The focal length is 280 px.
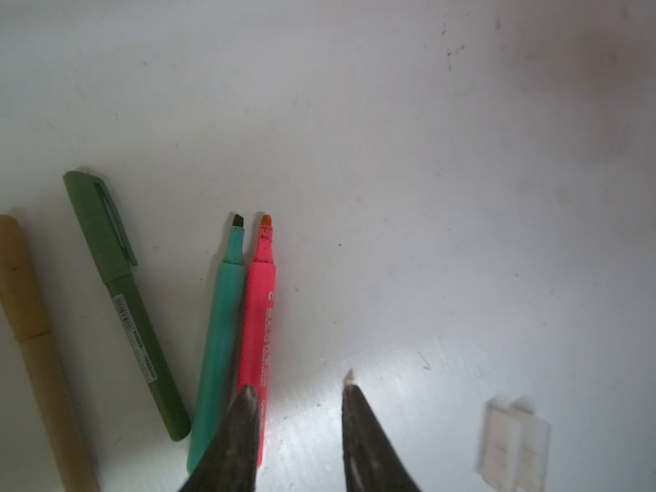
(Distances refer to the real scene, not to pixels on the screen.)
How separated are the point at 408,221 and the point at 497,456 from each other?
13.7 cm

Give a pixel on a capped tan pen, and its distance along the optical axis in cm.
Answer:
(24, 332), 11.4 cm

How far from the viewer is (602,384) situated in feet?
0.63

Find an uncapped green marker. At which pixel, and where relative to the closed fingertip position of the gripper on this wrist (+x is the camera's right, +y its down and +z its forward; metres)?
[219, 340], offset (-0.045, -0.005, 0.039)

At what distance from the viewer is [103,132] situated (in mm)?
142

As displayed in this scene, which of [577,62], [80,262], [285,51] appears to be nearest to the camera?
[80,262]

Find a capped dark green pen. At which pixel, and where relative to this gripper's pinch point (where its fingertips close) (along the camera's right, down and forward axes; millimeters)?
(122, 298), offset (-91, -26, 30)

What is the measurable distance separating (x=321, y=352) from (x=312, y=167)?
0.10 meters

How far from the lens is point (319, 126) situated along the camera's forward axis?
173 mm

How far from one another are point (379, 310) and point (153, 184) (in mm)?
146

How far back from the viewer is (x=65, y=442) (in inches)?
4.52

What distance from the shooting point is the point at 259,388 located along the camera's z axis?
0.13 metres

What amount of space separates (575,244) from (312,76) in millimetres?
206

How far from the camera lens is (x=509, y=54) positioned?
21.6cm

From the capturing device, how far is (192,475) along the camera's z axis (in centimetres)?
5.8

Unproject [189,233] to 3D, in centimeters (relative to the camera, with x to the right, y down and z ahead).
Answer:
(-7.8, -0.6, 14.6)

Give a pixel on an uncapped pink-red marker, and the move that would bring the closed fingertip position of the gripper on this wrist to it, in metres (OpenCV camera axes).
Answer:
(260,324), offset (-0.025, -0.013, 0.043)

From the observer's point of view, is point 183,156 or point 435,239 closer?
point 183,156

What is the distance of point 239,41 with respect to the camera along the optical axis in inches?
6.64

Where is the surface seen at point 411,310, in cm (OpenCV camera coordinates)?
(4.8, 3.6, 17.0)

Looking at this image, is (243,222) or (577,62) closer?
(243,222)
